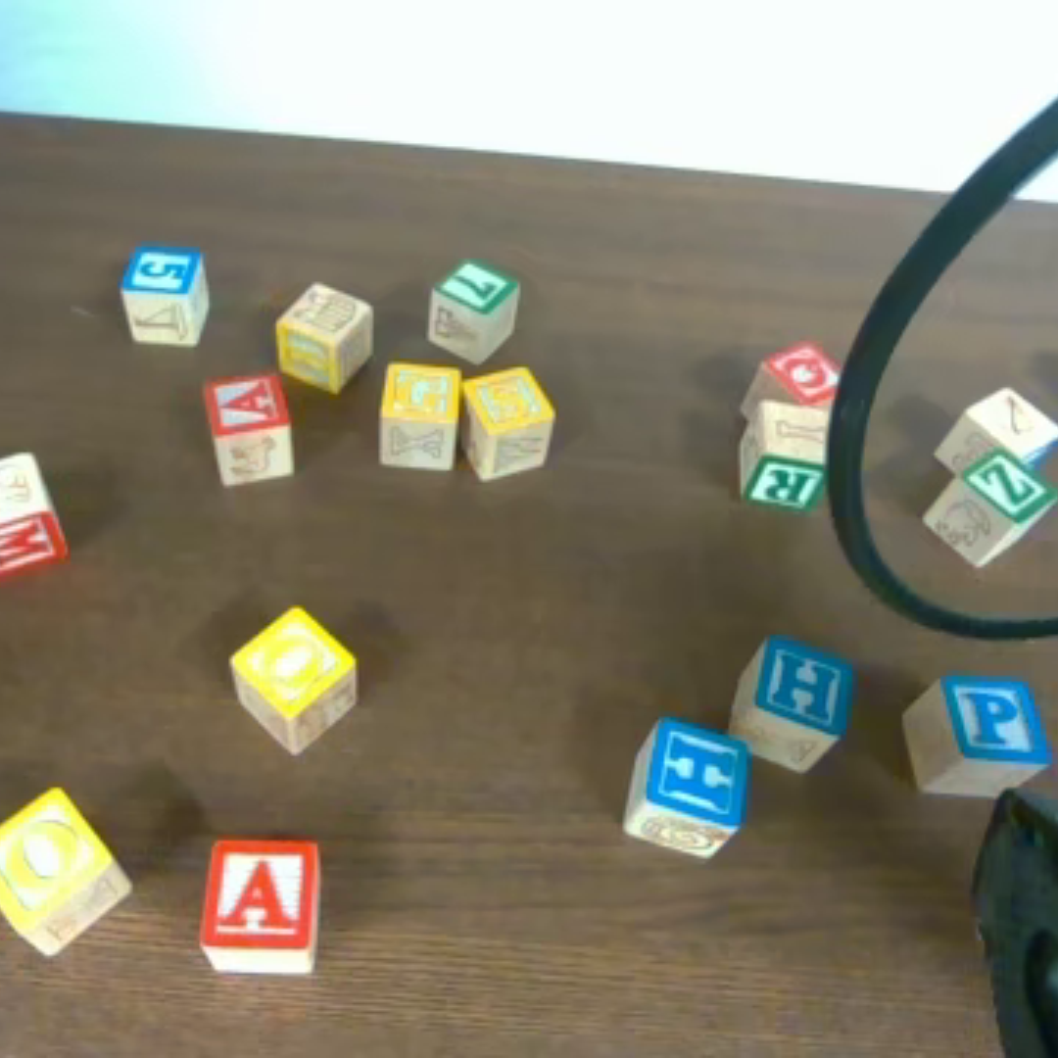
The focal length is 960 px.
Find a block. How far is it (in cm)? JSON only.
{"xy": [57, 883], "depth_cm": 26.8}
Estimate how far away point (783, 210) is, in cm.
54.0
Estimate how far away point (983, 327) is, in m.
0.489
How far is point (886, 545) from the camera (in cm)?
39.8
